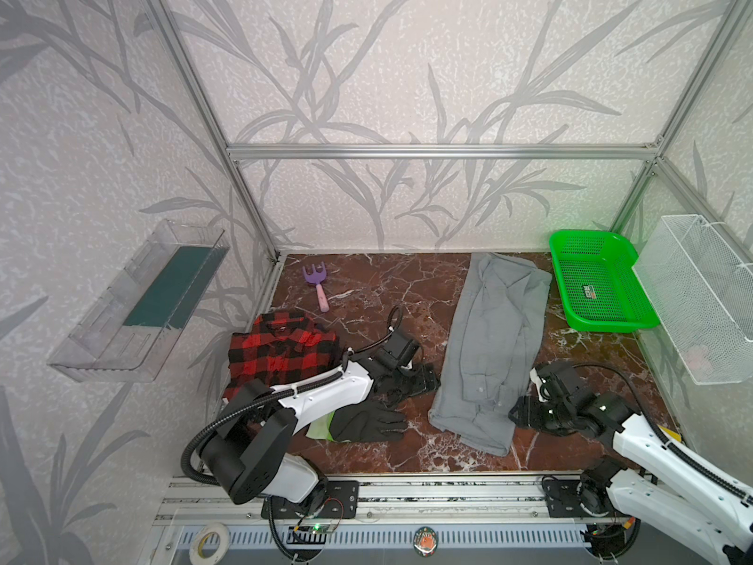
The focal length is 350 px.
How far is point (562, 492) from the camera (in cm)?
76.0
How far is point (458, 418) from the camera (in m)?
0.86
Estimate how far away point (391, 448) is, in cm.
83.0
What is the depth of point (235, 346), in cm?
90.6
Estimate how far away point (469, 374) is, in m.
0.93
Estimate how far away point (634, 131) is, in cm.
95.1
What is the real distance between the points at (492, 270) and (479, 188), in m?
0.27
